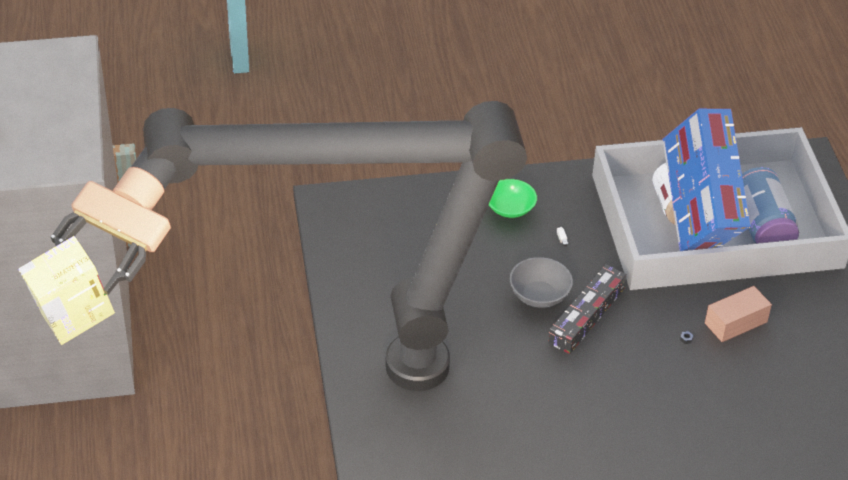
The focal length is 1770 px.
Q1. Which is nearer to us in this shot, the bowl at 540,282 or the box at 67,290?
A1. The box.

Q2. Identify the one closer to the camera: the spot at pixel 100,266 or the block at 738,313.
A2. the block at 738,313

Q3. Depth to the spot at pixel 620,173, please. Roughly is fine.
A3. Maybe 3.3 m.

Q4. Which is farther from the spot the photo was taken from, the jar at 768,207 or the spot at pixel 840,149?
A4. The spot at pixel 840,149 is more distant.

